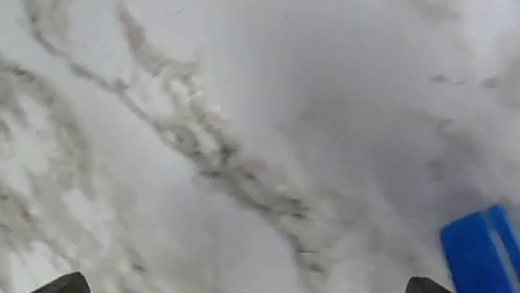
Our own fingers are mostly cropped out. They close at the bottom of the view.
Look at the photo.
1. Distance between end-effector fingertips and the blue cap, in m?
0.068 meters.
